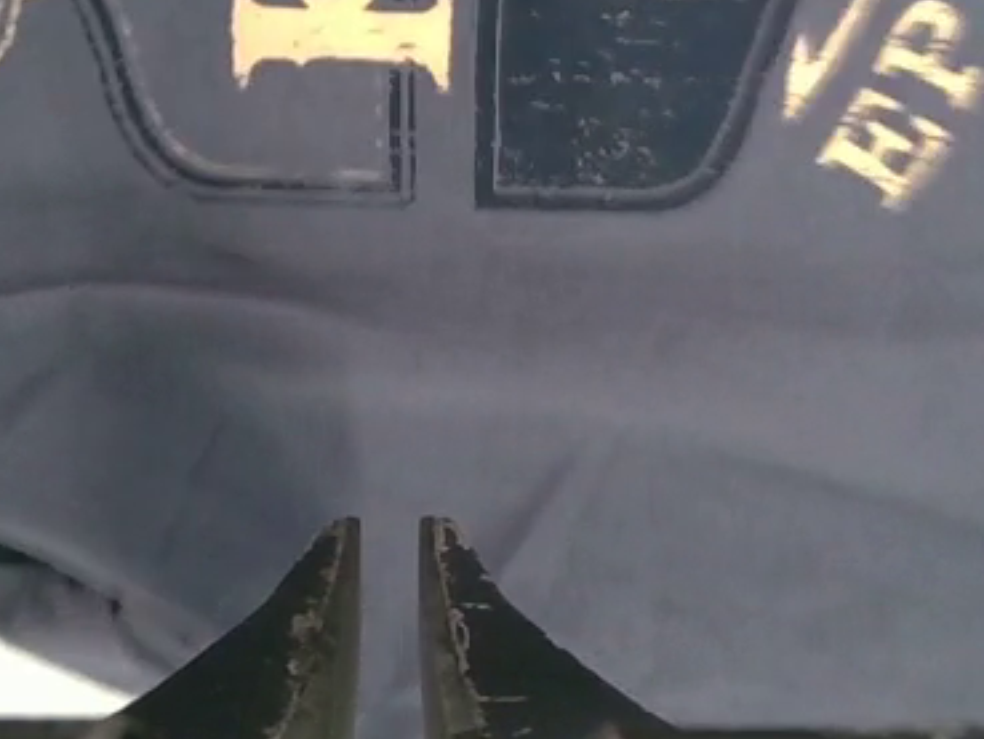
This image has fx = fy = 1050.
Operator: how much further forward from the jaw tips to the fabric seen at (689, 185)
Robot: 0.065 m
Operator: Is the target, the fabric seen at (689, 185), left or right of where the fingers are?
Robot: right
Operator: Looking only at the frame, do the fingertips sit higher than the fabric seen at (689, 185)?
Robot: no
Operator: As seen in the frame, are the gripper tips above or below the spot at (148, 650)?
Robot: above
